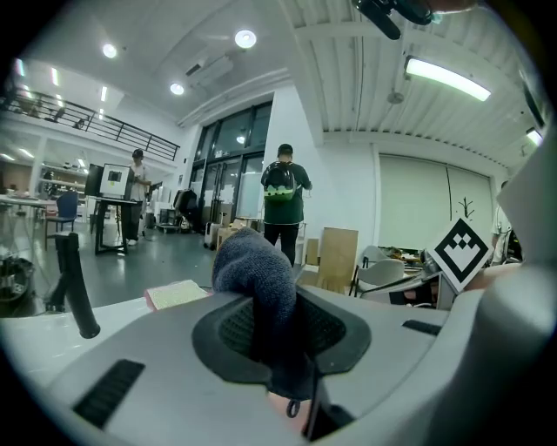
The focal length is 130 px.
> For this image, determine the depth of the spot at pixel (308, 202).
8 feet.
> For this image, determine the depth of the spot at pixel (195, 183).
15 feet.
> For this image, determine the depth of the spot at pixel (164, 228).
11 feet.
> For this image, determine the depth of the spot at pixel (251, 132).
12 feet.
> For this image, determine the depth of the spot at pixel (164, 236).
10 feet.
> For this image, determine the depth of the spot at pixel (347, 247).
7 feet.
> how far is the spot at pixel (164, 236) from the spot at pixel (308, 202) in real life
12 feet.
